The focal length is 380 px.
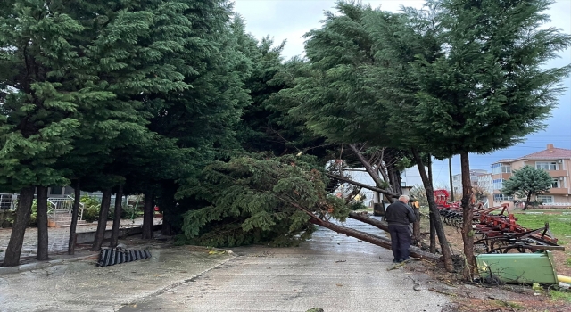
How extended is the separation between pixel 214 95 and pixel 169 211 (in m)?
5.23

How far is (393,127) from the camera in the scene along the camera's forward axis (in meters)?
7.41

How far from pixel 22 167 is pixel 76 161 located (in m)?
1.09

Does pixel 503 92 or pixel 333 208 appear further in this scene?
pixel 333 208

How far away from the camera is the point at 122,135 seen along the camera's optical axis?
789 centimetres

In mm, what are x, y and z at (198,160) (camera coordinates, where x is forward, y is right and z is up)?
(12055, -2771, -156)

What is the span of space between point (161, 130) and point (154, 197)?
3207 mm

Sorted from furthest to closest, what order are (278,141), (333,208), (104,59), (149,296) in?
(278,141) > (333,208) > (104,59) > (149,296)

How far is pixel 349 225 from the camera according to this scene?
68.2 ft

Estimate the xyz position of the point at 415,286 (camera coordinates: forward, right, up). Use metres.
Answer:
(6.35, 2.18, -2.19)

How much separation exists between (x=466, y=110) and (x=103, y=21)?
7077 millimetres

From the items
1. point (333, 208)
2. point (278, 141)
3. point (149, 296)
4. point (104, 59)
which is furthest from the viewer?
point (278, 141)

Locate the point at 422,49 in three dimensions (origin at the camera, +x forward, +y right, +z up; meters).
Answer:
(6.78, 2.45, 1.91)

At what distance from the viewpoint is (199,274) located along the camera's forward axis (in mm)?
7691

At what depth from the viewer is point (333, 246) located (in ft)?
39.8

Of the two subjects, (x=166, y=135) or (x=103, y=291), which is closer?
(x=103, y=291)

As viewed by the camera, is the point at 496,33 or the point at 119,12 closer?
the point at 496,33

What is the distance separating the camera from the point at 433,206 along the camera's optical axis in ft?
26.0

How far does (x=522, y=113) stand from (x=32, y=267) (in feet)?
31.9

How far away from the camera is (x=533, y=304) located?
5.23 metres

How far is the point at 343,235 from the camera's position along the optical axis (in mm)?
15891

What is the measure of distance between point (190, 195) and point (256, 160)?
2.29m

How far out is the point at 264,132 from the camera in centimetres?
1625
